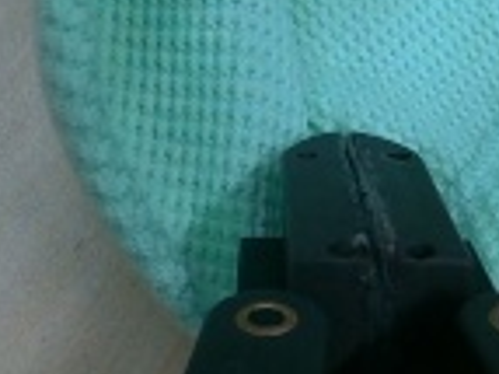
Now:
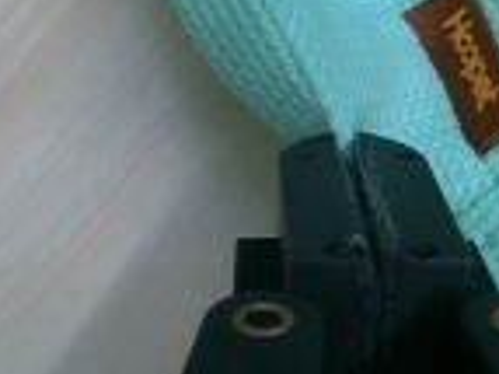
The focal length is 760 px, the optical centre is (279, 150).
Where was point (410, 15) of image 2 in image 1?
out of view
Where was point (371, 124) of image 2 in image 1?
moved
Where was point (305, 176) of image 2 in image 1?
on the gripper
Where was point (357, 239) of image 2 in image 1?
on the gripper
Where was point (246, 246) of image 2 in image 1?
on the gripper
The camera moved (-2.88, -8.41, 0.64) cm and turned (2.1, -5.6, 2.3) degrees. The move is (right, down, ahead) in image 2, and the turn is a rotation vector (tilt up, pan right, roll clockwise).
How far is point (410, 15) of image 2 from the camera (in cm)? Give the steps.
In image 1: out of view, so can't triangulate
Estimated depth ≈ 13.3 cm
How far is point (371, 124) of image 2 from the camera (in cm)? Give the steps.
In image 1: it moved, so can't triangulate
Estimated depth ≈ 11.0 cm
